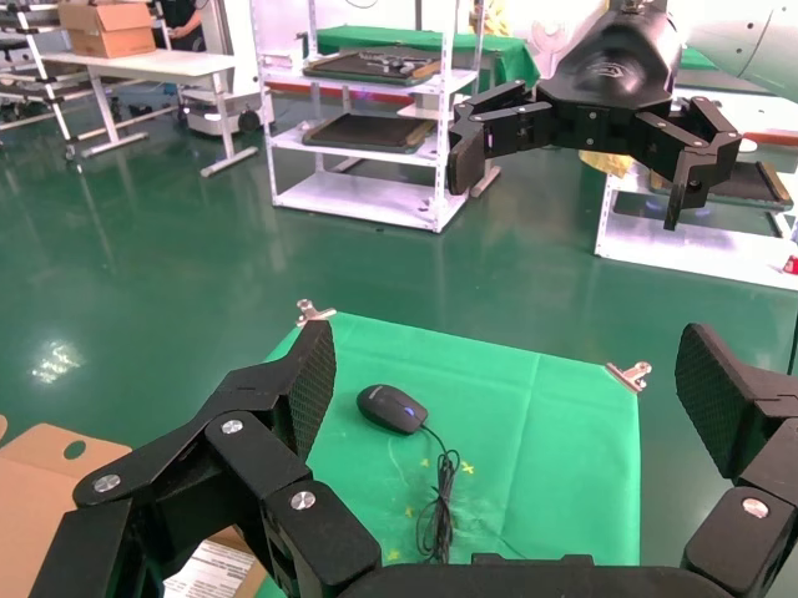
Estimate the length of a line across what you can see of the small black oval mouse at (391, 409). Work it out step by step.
Actual size ≈ 5.4 cm
Opposite edges: (383, 427), (401, 391)
Apparent size = √((401 − 383)² + (427 − 391)²) = 40 px
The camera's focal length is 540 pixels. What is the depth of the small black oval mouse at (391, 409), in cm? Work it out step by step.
Depth = focal length × actual size / apparent size = 540 × 5.4 / 40 = 72.9 cm
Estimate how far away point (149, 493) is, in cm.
9.2
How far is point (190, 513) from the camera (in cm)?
9.9
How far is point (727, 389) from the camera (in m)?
0.13
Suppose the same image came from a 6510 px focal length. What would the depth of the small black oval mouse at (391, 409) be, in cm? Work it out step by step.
Depth = focal length × actual size / apparent size = 6510 × 5.4 / 40 = 878.9 cm
